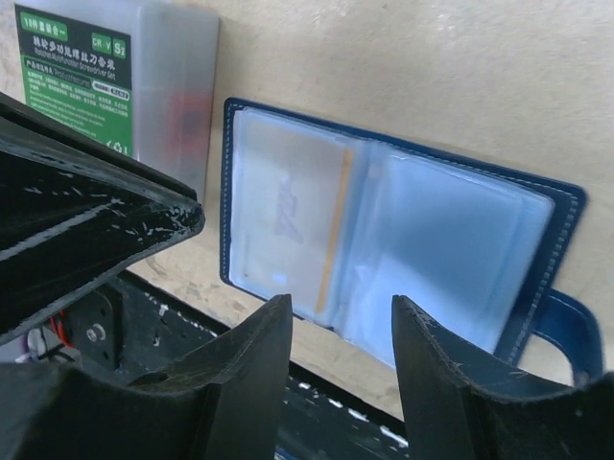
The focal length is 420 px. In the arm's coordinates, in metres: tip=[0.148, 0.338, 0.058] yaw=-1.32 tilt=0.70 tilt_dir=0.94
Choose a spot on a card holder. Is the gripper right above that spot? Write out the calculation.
Card holder: at (369, 218)
Where the gripper would land: (385, 272)
Gap right in the picture ≈ -0.007 m
Gap up in the picture ≈ 0.024 m
Picture right, in the arm's axes = (cos(yaw), sin(yaw)) = (cos(-1.32), sin(-1.32)) = (0.248, -0.969)
Picture up, in the arm's axes = (-sin(yaw), cos(yaw)) = (0.969, 0.248)
Move = gap right × picture right + gap up × picture up = -0.007 × (0.248, -0.969) + 0.024 × (0.969, 0.248) = (0.022, 0.013) m
Target = tip + move = (0.148, 0.338) + (0.022, 0.013) = (0.170, 0.351) m
Distance to move = √(0.022² + 0.013²) = 0.026 m
Lined up (within 0.02 m)? 0.026 ≥ 0.02, so no
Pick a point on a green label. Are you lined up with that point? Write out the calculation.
Green label: at (76, 71)
Where the gripper would land: (385, 272)
Gap right in the picture ≈ -0.130 m
Gap up in the picture ≈ 0.085 m
Picture right, in the arm's axes = (cos(yaw), sin(yaw)) = (cos(-1.32), sin(-1.32)) = (0.248, -0.969)
Picture up, in the arm's axes = (-sin(yaw), cos(yaw)) = (0.969, 0.248)
Move = gap right × picture right + gap up × picture up = -0.130 × (0.248, -0.969) + 0.085 × (0.969, 0.248) = (0.050, 0.147) m
Target = tip + move = (0.148, 0.338) + (0.050, 0.147) = (0.198, 0.485) m
Distance to move = √(0.050² + 0.147²) = 0.155 m
Lined up (within 0.02 m)? 0.155 ≥ 0.02, so no
